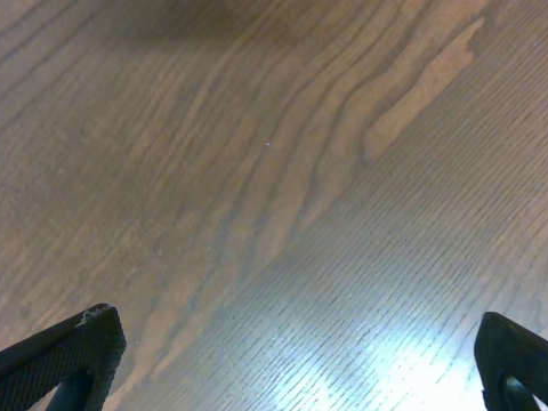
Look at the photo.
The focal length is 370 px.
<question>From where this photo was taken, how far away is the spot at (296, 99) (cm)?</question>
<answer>approx. 26 cm</answer>
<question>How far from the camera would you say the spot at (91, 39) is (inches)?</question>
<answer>approx. 10 in</answer>
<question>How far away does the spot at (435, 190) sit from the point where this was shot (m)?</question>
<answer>approx. 0.26 m</answer>
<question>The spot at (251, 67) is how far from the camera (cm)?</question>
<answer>approx. 26 cm</answer>
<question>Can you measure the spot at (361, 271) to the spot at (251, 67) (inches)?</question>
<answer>approx. 6 in</answer>
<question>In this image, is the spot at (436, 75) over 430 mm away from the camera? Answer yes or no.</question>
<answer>no</answer>
